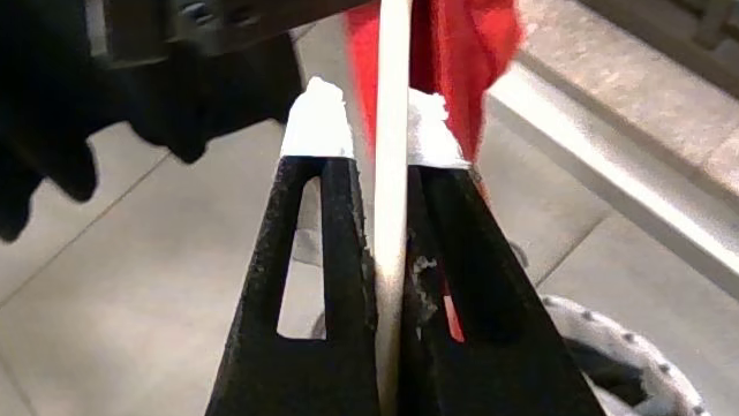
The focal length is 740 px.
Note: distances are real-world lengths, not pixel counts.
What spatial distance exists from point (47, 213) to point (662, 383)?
106.5 centimetres

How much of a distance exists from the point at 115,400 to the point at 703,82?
94.5cm

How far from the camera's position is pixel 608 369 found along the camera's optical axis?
2.512 feet

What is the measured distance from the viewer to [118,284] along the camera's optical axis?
124.7cm

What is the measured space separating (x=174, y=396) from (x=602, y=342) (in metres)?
0.675

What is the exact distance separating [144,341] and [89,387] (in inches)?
4.49

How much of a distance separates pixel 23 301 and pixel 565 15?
100.1cm

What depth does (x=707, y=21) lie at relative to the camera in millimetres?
796

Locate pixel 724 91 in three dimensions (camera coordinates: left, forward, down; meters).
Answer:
(-0.393, 0.857, -0.131)

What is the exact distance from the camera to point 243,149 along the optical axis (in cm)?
129.8

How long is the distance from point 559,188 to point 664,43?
1.062 feet

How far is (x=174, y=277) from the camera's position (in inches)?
48.33

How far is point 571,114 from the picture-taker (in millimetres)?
1048

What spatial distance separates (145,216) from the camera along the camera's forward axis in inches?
50.58

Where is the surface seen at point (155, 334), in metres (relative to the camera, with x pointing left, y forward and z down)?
(0.349, 1.196, 0.204)

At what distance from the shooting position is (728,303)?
105.0 cm

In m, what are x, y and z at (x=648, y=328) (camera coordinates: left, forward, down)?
(-0.371, 1.054, 0.160)

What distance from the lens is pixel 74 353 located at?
1.213 metres
